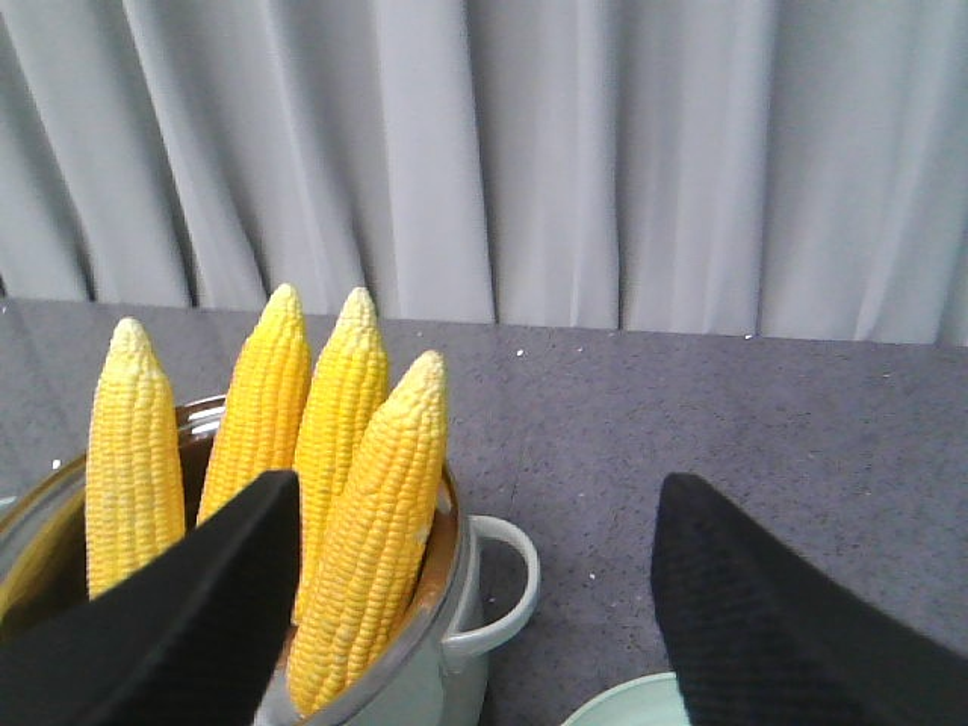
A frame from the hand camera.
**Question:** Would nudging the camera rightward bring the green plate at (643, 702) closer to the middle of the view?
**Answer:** yes

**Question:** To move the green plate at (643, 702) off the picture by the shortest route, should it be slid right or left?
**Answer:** right

